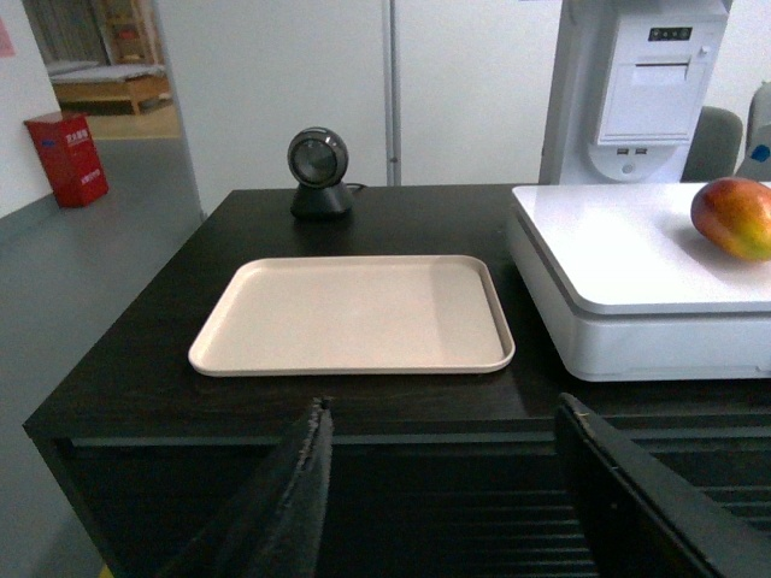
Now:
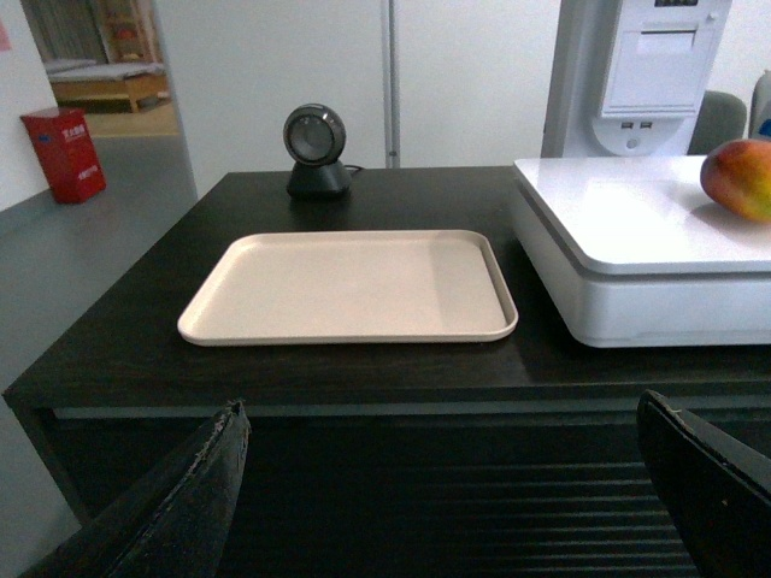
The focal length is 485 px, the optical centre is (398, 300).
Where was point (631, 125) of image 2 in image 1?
[627, 152]
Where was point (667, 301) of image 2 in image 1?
[656, 339]
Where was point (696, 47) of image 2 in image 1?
[689, 79]
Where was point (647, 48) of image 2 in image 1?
[641, 80]
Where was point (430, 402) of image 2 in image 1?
[430, 434]
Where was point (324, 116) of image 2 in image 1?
[327, 139]
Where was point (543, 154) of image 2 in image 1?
[541, 177]
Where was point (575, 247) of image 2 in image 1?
[569, 286]
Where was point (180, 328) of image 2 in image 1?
[190, 358]
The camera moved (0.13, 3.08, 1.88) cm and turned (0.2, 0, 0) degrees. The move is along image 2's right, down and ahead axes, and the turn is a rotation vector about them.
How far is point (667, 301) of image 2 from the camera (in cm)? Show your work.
Same point in image 1: (656, 339)
Lens distortion: small
With the camera's turn undone = (656, 339) rotated by (-0.2, 0, 0) degrees = (656, 341)
Parallax in y = 341 − 301 = 40 px
Pixels from centre = 341 − 300 = 41 px
Depth = (focal length × move down − pixels from centre × move ahead) / parallax = (485 × 3.08 − 41 × 1.88) / 40 = (1493.8 − 77.08) / 40 = 1416.72 / 40 = 35.4 cm
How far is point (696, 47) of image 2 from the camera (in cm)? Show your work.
Same point in image 1: (689, 79)
Lens distortion: small
With the camera's turn undone = (689, 79) rotated by (-0.2, 0, 0) degrees = (689, 81)
Parallax in y = 81 − 47 = 34 px
Pixels from centre = 81 − 300 = -219 px
Depth = (focal length × move down − pixels from centre × move ahead) / parallax = (485 × 3.08 − (-219) × 1.88) / 34 = (1493.8 − (-411.72)) / 34 = 1905.52 / 34 = 56.0 cm
